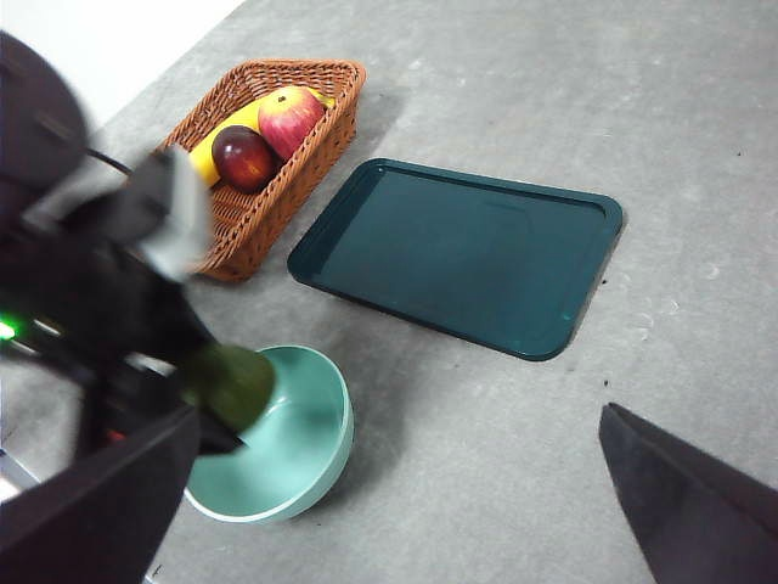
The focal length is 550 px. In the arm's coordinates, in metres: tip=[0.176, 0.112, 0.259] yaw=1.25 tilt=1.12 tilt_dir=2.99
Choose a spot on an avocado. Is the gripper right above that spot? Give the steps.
Avocado: pixel (231, 383)
Going straight down, the gripper lands: below the image
Offset right in the image ≈ -0.132 m
Offset up in the image ≈ 0.098 m
Image right, in the arm's axes = (cos(yaw), sin(yaw)) = (cos(1.25), sin(1.25)) = (0.315, 0.949)
Image up, in the arm's axes = (-sin(yaw), cos(yaw)) = (-0.949, 0.315)
Move = offset right × image right + offset up × image up = -0.132 × (0.315, 0.949) + 0.098 × (-0.949, 0.315) = (-0.135, -0.094) m
New position = tip + move = (0.176, 0.112) + (-0.135, -0.094) = (0.041, 0.018) m
Length of the move = √((-0.135)² + (-0.094)²) = 0.165 m
Lined up (within 0.02 m)? 0.165 ≥ 0.02, so no
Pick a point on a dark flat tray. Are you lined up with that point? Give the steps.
Dark flat tray: pixel (462, 256)
Going straight down, the gripper lands: below the image
Offset right in the image ≈ -0.017 m
Offset up in the image ≈ 0.266 m
Image right, in the arm's axes = (cos(yaw), sin(yaw)) = (cos(1.25), sin(1.25)) = (0.315, 0.949)
Image up, in the arm's axes = (-sin(yaw), cos(yaw)) = (-0.949, 0.315)
Move = offset right × image right + offset up × image up = -0.017 × (0.315, 0.949) + 0.266 × (-0.949, 0.315) = (-0.258, 0.068) m
New position = tip + move = (0.176, 0.112) + (-0.258, 0.068) = (-0.082, 0.180) m
Length of the move = √((-0.258)² + 0.068²) = 0.267 m
Lined up (within 0.02 m)? 0.267 ≥ 0.02, so no
